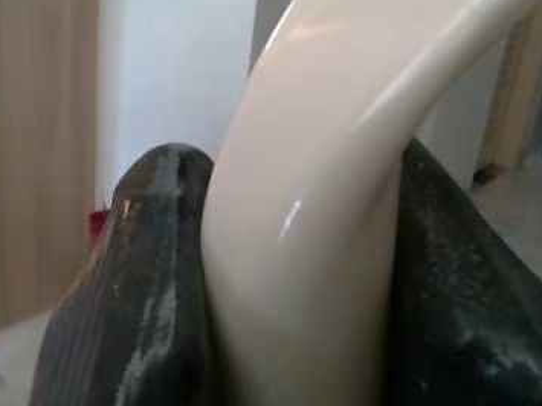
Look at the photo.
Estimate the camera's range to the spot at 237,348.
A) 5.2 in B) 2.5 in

B

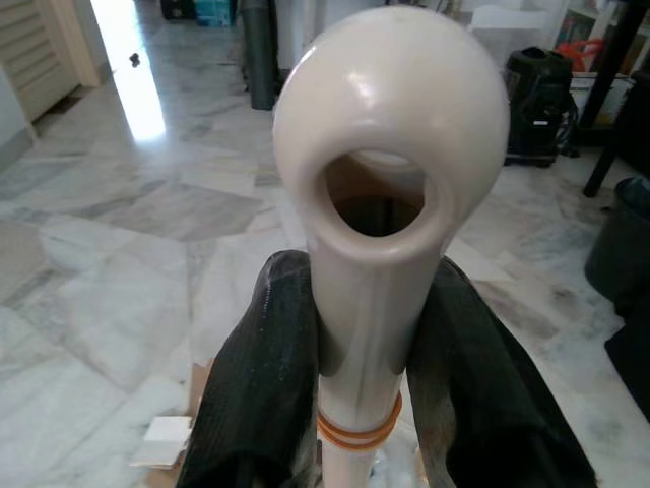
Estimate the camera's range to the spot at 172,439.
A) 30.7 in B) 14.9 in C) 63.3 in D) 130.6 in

A

